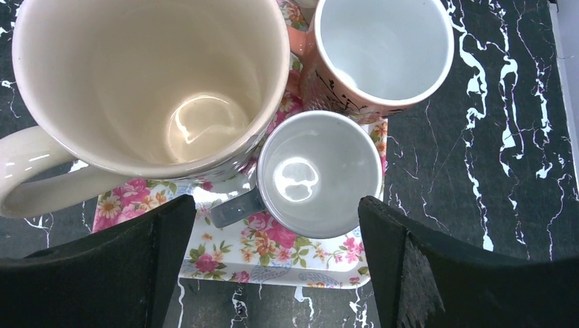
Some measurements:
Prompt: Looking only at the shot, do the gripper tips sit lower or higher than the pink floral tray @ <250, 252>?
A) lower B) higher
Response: B

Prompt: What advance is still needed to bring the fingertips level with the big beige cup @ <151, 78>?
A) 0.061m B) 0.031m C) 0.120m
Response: A

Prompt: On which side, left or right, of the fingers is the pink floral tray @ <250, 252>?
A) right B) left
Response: B

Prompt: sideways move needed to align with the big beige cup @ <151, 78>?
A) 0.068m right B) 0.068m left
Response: B

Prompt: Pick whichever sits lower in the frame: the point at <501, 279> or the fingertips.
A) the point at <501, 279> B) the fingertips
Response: A

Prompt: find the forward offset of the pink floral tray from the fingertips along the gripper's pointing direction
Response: 0.016m

